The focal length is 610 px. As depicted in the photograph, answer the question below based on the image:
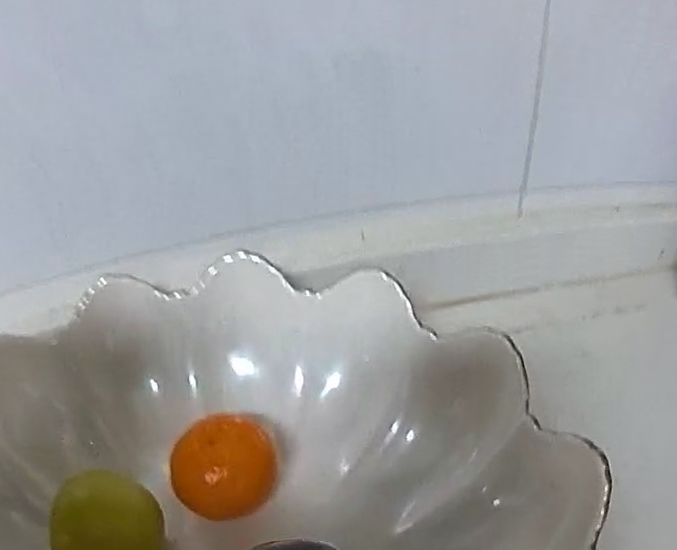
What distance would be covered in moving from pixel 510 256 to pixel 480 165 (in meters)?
0.059

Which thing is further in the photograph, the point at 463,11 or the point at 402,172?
the point at 402,172

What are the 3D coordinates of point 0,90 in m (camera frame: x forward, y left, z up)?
(0.228, 0.141, 0.088)

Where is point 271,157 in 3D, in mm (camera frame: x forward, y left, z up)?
(291, 31, 58)

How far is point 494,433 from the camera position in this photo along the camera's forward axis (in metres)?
0.226

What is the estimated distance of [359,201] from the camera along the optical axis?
1.050 ft

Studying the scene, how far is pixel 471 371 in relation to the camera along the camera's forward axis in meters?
0.239

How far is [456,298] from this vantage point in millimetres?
356

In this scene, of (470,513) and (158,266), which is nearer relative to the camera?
(470,513)

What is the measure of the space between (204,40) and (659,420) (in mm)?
290

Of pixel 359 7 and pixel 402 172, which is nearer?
pixel 359 7

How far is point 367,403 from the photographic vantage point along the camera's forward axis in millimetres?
261

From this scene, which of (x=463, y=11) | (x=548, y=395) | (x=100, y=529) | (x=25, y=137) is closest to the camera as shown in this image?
(x=100, y=529)

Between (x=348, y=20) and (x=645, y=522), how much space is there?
0.264 meters

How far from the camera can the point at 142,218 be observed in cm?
29.0

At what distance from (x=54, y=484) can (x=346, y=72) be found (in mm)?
229

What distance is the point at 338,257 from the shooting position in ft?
1.062

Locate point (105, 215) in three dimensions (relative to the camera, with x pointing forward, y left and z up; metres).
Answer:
(0.282, 0.111, 0.033)

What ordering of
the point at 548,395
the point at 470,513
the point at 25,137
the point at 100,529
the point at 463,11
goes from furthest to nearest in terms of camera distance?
the point at 548,395
the point at 463,11
the point at 25,137
the point at 470,513
the point at 100,529

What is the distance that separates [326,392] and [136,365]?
0.089m

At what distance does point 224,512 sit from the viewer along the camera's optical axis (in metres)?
0.231

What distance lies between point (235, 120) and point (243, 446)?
146mm

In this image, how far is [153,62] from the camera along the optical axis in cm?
24.5
